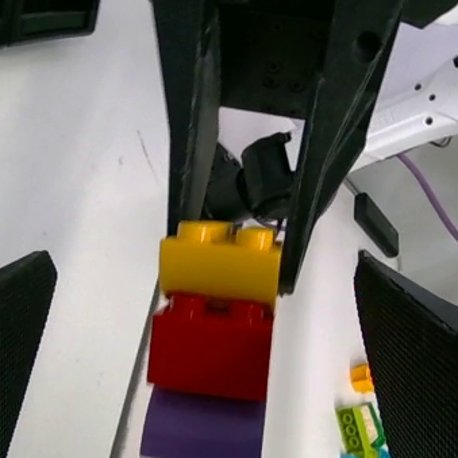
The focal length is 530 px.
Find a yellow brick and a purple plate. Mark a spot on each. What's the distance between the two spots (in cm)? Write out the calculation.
Yellow brick: pixel (222, 257), depth ≈ 14.0 cm
Purple plate: pixel (204, 428), depth ≈ 13.6 cm
Difference in the image plane ≈ 4.4 cm
Depth difference = 14.0 - 13.6 = 0.4 cm
Distance = √(difference in the image plane² + depth difference²) = √(4.4² + 0.4²) = 4.4 cm
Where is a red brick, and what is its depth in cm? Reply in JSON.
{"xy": [211, 346], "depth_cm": 13.6}
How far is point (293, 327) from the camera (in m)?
0.762
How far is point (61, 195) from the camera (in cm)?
51.1
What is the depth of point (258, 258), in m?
0.139
